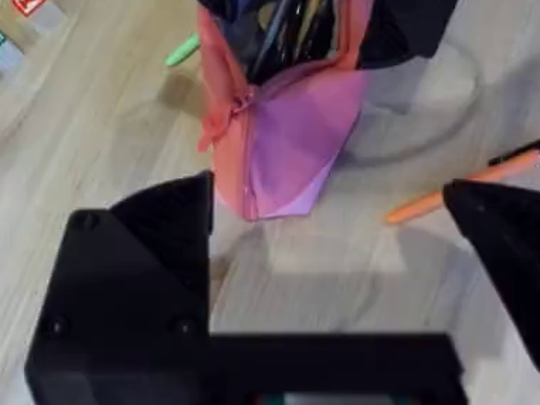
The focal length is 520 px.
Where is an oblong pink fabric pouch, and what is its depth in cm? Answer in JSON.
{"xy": [278, 126], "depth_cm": 32.8}
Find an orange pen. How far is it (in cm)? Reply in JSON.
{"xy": [520, 162], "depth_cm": 35.8}
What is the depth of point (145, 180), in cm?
42.5
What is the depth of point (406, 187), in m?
0.378
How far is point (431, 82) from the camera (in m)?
0.398
